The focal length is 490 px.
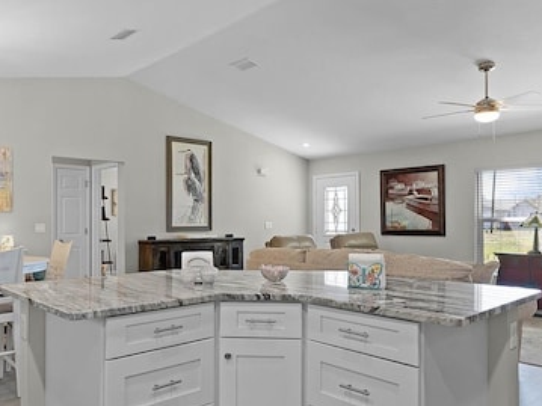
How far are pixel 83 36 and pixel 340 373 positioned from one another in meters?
3.92

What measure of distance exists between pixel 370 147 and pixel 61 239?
16.3 feet

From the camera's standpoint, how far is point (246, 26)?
491cm

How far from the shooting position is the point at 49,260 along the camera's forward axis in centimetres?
421

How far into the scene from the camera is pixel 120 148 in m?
6.65

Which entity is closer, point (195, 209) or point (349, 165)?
point (195, 209)

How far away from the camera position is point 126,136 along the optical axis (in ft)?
22.0

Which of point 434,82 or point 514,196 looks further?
point 514,196

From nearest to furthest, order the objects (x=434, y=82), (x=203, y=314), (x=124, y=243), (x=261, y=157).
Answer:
(x=203, y=314) → (x=434, y=82) → (x=124, y=243) → (x=261, y=157)

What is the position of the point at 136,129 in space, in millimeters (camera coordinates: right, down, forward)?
(-1880, -1025, 6829)

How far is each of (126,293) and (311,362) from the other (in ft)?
2.89

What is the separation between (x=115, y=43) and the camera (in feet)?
16.1

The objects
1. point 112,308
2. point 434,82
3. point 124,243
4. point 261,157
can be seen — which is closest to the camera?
point 112,308

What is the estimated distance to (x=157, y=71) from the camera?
20.9ft

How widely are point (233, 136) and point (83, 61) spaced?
3082 mm

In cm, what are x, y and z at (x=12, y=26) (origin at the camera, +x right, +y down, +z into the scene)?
(-210, -143, 395)

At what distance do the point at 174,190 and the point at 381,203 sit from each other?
3447mm

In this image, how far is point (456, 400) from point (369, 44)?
374cm

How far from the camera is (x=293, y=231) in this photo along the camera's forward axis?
29.8ft

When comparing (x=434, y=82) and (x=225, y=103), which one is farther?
(x=225, y=103)

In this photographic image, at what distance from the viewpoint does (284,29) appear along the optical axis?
4875 mm

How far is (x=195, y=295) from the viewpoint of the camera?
7.11ft

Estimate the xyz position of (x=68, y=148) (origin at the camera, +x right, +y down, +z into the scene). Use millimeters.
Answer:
(-2566, -685, 6137)
